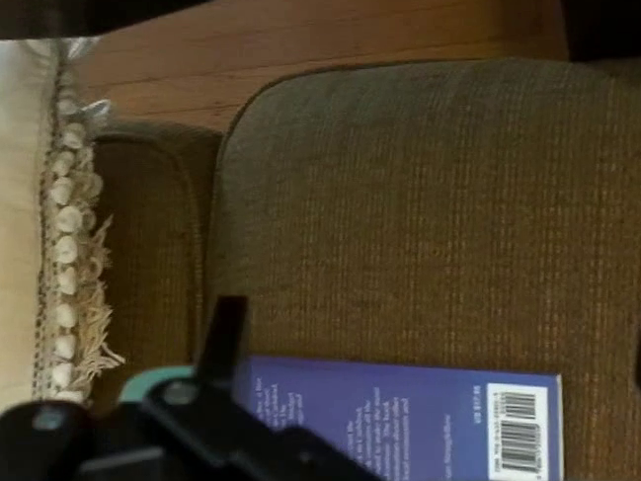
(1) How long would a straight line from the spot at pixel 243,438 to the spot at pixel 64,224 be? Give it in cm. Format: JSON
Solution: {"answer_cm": 36.7}
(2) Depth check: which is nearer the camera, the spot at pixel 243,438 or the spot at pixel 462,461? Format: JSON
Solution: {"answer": "spot at pixel 243,438"}
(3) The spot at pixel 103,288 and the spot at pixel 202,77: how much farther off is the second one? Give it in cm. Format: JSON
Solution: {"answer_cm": 57.2}
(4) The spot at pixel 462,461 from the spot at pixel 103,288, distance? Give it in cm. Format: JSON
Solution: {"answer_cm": 24.3}
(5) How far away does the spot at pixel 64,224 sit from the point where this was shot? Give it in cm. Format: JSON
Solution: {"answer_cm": 43.4}
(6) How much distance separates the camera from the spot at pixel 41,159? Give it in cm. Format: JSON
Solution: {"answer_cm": 42.5}
